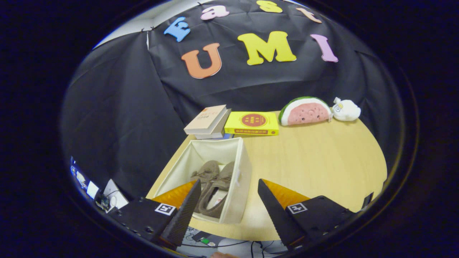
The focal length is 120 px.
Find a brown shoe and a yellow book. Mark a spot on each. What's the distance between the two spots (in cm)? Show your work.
Brown shoe: pixel (206, 173), depth ≈ 36.2 cm
Yellow book: pixel (252, 123), depth ≈ 57.1 cm
Gap in the image plane ≈ 28.3 cm
Depth gap = 57.1 - 36.2 = 20.9 cm
Total distance = sqrt(gap in the image plane^2 + depth gap^2) = sqrt(28.3^2 + 20.9^2) = 35.2 cm
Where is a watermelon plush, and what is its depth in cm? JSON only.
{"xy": [304, 111], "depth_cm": 48.8}
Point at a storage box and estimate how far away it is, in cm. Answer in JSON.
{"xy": [238, 179], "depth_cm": 24.0}
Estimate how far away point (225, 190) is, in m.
0.334
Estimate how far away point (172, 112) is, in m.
0.955
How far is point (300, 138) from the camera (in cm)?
47.3
